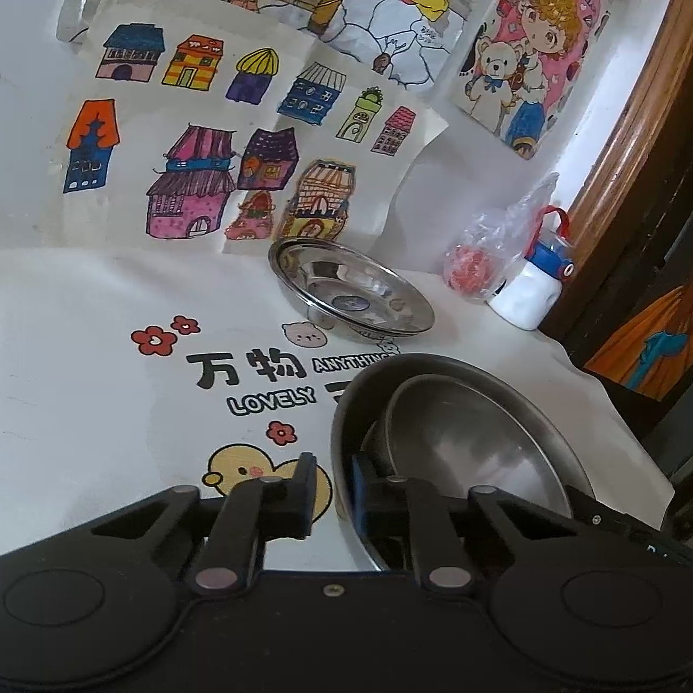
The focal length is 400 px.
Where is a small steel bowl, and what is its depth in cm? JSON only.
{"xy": [330, 282], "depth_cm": 40.4}
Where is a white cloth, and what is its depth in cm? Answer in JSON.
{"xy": [61, 427], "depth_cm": 17.7}
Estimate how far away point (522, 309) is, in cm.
56.9
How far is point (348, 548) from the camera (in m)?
0.20
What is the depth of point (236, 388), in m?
0.26
